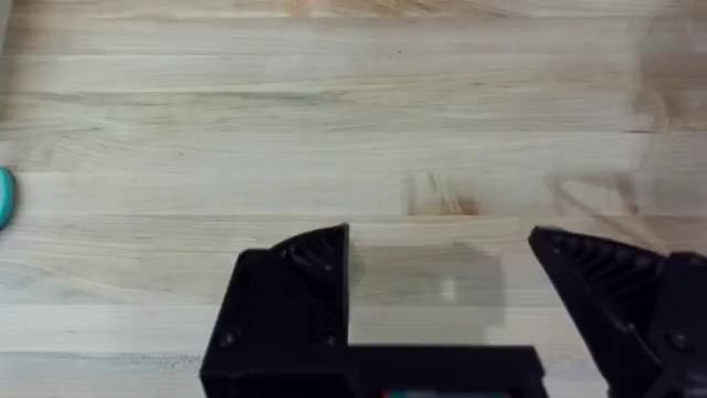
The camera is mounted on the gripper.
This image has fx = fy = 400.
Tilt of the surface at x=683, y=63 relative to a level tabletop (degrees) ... 0
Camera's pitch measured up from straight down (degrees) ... 11
